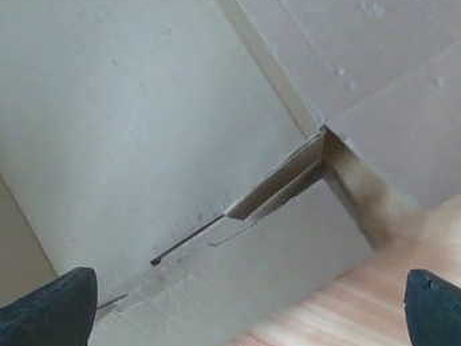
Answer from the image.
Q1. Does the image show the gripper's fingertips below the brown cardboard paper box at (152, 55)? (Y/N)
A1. Y.

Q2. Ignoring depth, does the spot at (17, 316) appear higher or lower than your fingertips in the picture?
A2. In the picture, the spot at (17, 316) appears lower than the fingertips.

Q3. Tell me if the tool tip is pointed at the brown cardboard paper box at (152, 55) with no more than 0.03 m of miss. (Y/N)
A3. N

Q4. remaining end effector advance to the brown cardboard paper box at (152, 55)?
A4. About 7.7 in along the axis.

